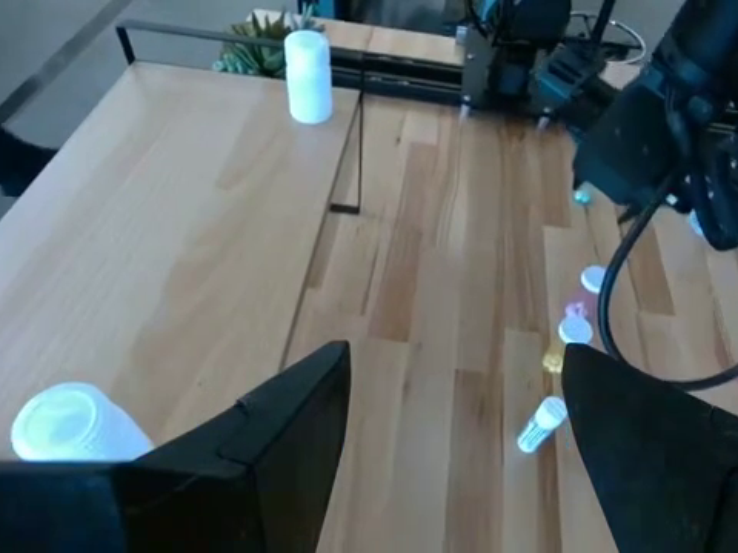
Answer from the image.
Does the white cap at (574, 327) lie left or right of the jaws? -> For the white cap at (574, 327), it's right.
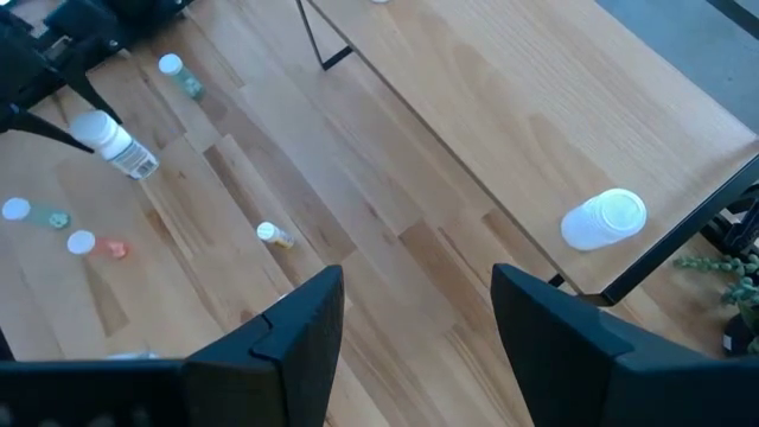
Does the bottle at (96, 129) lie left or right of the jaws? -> For the bottle at (96, 129), it's left.
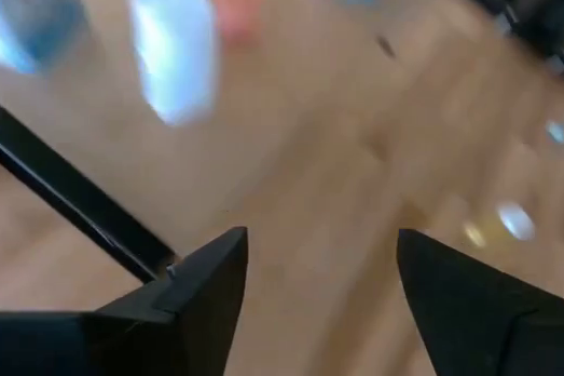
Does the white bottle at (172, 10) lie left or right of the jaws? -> For the white bottle at (172, 10), it's left.
